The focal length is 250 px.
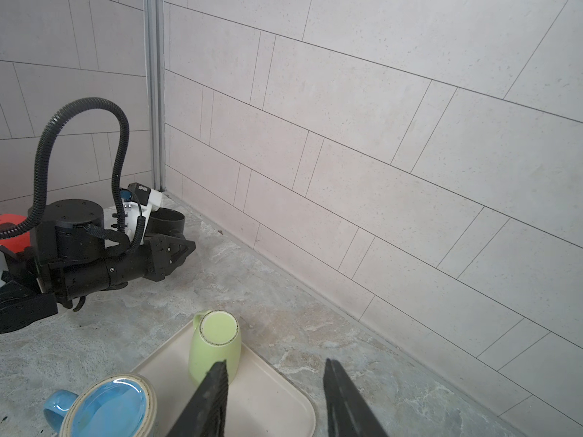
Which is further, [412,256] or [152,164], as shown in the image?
[152,164]

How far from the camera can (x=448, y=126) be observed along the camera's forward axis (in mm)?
416

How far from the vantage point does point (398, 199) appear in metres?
0.484

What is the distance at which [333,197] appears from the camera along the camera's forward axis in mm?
541

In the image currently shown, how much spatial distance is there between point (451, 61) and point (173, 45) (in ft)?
2.068

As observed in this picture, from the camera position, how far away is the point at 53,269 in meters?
0.267

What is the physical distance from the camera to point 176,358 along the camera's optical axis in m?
0.401

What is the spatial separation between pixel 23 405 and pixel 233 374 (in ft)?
0.927

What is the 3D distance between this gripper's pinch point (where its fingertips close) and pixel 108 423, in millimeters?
263

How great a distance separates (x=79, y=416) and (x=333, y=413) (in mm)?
296

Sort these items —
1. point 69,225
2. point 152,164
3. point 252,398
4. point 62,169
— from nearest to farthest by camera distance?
1. point 69,225
2. point 252,398
3. point 62,169
4. point 152,164

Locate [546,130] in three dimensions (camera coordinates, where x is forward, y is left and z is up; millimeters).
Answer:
(372, -354, 114)

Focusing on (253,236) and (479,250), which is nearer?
(479,250)

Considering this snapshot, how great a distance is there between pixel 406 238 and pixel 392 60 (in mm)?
295

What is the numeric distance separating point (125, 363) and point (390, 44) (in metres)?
0.643

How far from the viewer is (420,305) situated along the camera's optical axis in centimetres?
52.9

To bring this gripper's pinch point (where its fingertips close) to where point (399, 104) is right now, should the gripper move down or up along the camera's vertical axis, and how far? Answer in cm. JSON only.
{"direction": "up", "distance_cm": 23.3}

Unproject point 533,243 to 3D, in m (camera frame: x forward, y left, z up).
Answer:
(0.418, -0.388, -0.039)

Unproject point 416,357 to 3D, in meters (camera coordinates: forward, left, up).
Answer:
(0.569, -0.287, -0.301)

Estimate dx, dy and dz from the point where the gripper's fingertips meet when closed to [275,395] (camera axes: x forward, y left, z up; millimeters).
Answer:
(309, 23, -226)

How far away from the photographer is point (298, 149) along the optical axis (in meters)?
0.545

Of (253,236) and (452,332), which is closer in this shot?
(452,332)

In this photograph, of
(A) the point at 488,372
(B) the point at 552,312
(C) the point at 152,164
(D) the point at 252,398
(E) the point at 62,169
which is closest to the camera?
(D) the point at 252,398

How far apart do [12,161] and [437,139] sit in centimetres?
85.3

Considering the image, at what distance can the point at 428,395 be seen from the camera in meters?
0.490

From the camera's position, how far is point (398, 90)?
16.89 inches

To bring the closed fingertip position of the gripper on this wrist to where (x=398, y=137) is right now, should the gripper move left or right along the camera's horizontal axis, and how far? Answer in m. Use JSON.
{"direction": "right", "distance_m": 0.192}
